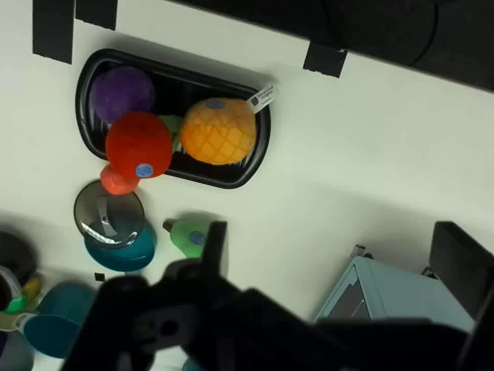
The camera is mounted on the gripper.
Would a 2 inches slot accommodate the red toy at pixel (140, 147) widthwise? True or false?
false
I want the one farther from the camera, the red toy at pixel (140, 147) or the lid at pixel (110, 220).
the lid
